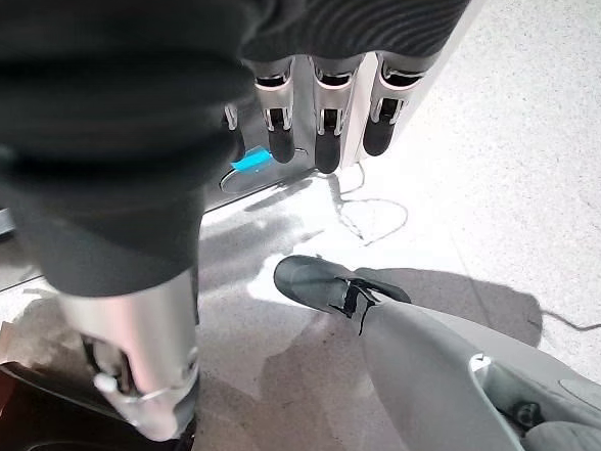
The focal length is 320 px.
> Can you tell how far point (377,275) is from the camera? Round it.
Approximately 50 centimetres.
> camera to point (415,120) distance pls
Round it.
I'd say 51 centimetres.
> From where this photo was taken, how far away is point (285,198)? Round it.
About 52 centimetres.
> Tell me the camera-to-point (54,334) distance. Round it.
Close to 47 centimetres.
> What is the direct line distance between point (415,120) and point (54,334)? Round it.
I get 64 centimetres.
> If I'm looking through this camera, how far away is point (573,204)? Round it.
49 centimetres, roughly.
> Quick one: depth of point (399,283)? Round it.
Around 49 centimetres.
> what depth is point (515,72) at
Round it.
50 centimetres or so.
